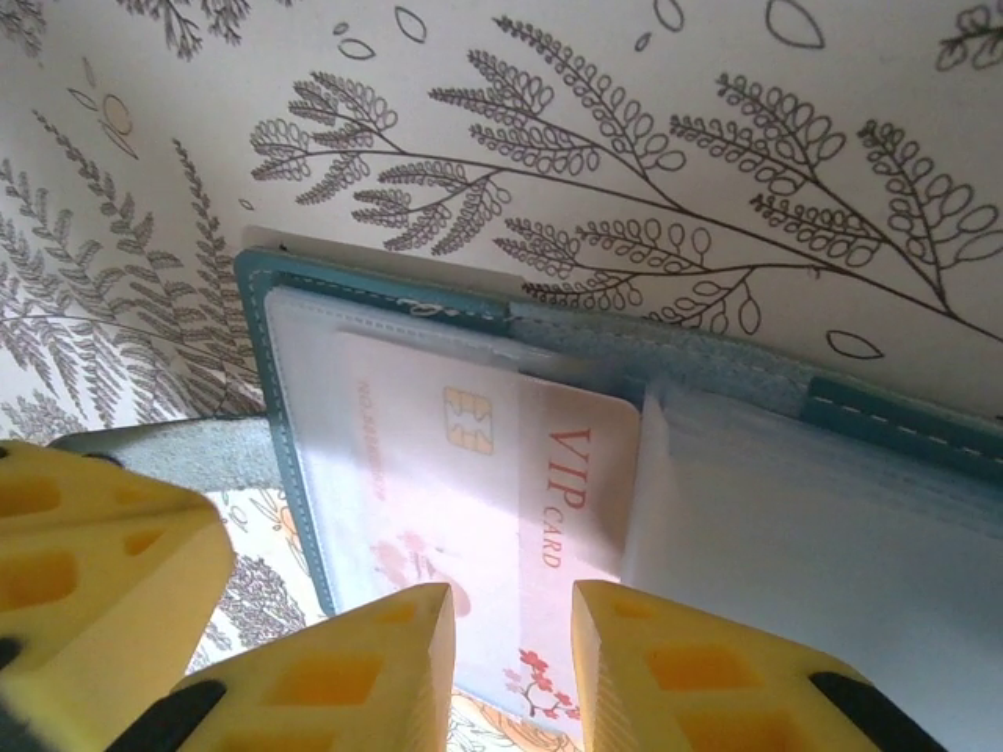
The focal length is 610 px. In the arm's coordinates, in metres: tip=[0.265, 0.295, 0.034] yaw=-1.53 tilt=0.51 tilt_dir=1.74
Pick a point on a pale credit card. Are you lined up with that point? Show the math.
Pale credit card: pixel (496, 473)
Going straight down, the gripper lands at: (553, 547)
Error right in the image ~ -0.011 m
Error up in the image ~ 0.012 m
Image right, in the arm's axes = (cos(yaw), sin(yaw)) = (cos(-1.53), sin(-1.53)) = (0.041, -0.999)
Image up, in the arm's axes = (-sin(yaw), cos(yaw)) = (0.999, 0.041)
Move = error right * image right + error up * image up = -0.011 * (0.041, -0.999) + 0.012 * (0.999, 0.041) = (0.012, 0.011) m
Goal = tip + move = (0.265, 0.295) + (0.012, 0.011) = (0.277, 0.306) m
Distance to move = sqrt(0.012**2 + 0.011**2) = 0.016 m
Lined up (within 0.02 m)? 0.016 < 0.02, so yes
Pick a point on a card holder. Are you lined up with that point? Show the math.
Card holder: pixel (817, 508)
Going straight down, the gripper lands at: (553, 547)
Error right in the image ~ 0.036 m
Error up in the image ~ 0.025 m
Image right, in the arm's axes = (cos(yaw), sin(yaw)) = (cos(-1.53), sin(-1.53)) = (0.041, -0.999)
Image up, in the arm's axes = (-sin(yaw), cos(yaw)) = (0.999, 0.041)
Move = error right * image right + error up * image up = 0.036 * (0.041, -0.999) + 0.025 * (0.999, 0.041) = (0.026, -0.035) m
Goal = tip + move = (0.265, 0.295) + (0.026, -0.035) = (0.291, 0.260) m
Distance to move = sqrt(0.026**2 + (-0.035)**2) = 0.044 m
Lined up (within 0.02 m)? 0.044 >= 0.02, so no
